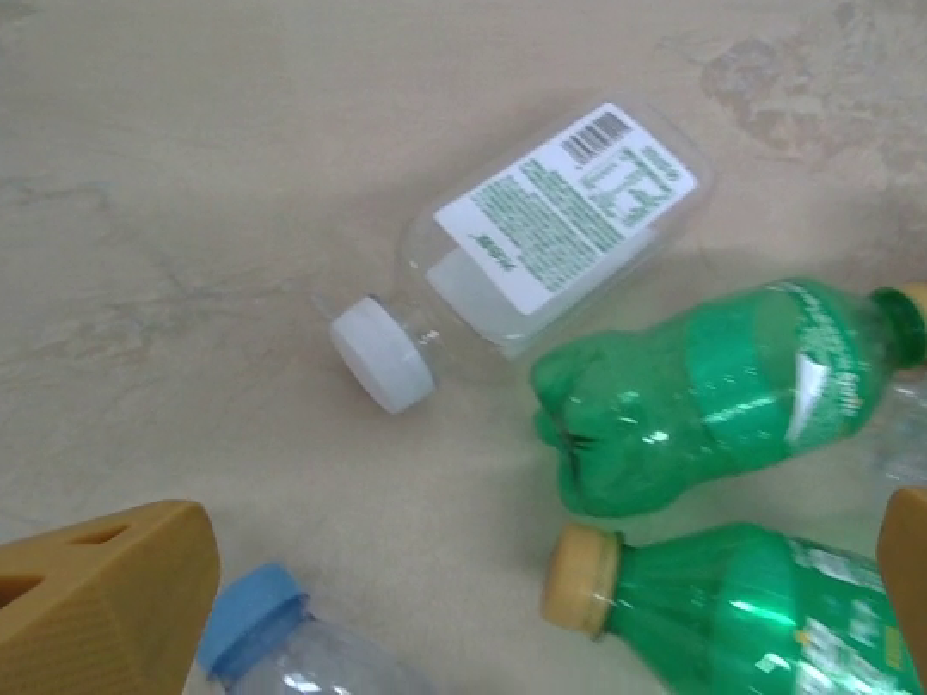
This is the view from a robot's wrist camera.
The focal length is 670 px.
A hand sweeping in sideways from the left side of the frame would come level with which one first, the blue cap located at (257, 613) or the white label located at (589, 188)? the blue cap
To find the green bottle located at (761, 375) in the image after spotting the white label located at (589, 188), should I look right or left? right
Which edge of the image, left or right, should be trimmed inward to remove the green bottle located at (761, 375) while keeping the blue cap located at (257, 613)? right
